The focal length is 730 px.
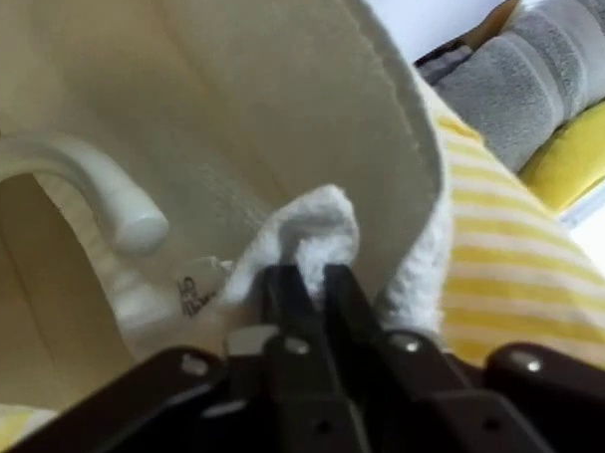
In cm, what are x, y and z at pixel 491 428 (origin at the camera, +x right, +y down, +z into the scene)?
(2.4, 2.7, 10.2)

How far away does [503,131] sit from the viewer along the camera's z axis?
620 millimetres

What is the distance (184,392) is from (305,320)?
0.04 m

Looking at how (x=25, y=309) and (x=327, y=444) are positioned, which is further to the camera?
(x=25, y=309)

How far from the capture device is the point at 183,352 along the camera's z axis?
0.393 feet

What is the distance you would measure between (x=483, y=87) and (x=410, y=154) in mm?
456

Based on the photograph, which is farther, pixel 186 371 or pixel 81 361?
pixel 81 361

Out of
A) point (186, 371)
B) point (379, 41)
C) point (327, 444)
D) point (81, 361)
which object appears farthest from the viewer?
point (81, 361)

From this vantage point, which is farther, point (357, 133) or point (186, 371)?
point (357, 133)

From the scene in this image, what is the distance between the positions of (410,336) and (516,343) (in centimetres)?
1.8

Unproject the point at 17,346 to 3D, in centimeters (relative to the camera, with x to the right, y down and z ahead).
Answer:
(-45.7, 19.5, 112.1)

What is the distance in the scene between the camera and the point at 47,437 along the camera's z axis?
0.319ft

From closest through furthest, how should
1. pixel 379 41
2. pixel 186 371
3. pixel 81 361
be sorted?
pixel 186 371 < pixel 379 41 < pixel 81 361

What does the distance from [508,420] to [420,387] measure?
0.02 m

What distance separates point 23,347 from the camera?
1116mm

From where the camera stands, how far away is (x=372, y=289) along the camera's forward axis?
0.572 ft

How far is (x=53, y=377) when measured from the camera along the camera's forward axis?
106.7 cm

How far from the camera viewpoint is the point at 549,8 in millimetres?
616

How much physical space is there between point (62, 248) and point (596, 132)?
2.822 feet

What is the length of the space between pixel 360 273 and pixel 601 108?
1.777 feet

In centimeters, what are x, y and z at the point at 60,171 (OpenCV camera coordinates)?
(-7.8, -1.8, 22.8)

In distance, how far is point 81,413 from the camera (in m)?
0.10

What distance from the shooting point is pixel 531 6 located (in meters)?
0.64
